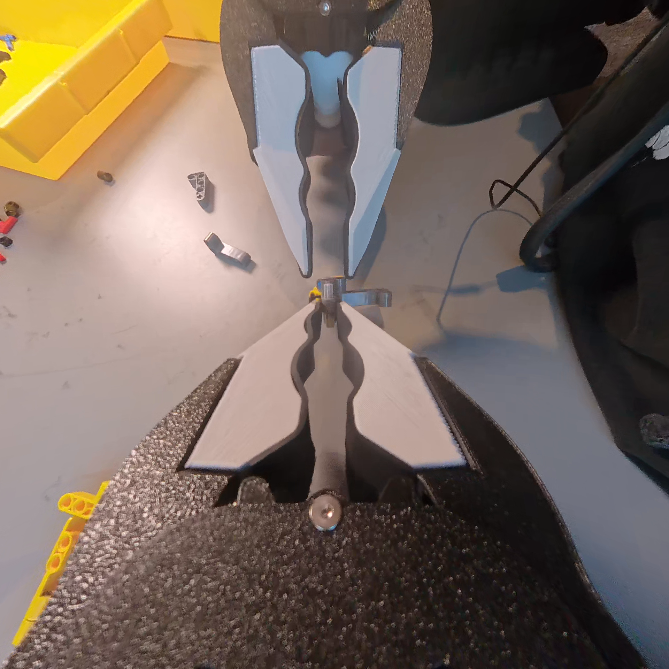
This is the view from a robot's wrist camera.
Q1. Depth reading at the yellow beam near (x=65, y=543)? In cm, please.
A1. approx. 13.3 centimeters

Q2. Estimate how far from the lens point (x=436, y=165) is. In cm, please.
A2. approx. 21.9 centimeters

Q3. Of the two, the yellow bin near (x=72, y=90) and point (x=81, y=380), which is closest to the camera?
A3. point (x=81, y=380)

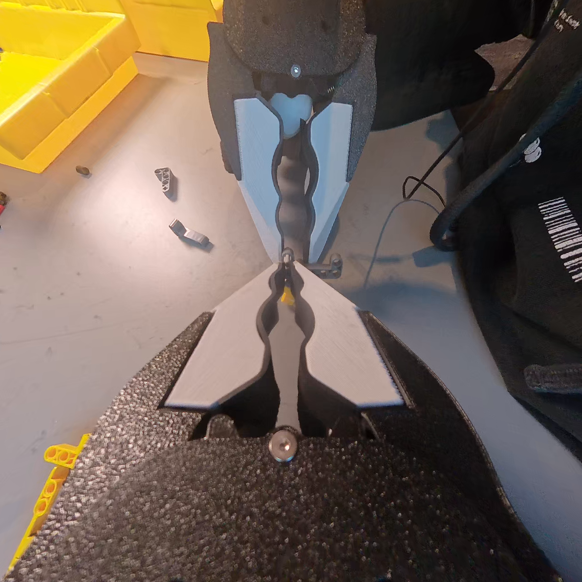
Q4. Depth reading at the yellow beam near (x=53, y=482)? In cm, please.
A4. approx. 13.4 centimeters

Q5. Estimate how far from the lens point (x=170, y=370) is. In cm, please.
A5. approx. 7.3 centimeters

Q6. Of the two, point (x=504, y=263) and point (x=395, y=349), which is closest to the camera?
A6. point (x=395, y=349)

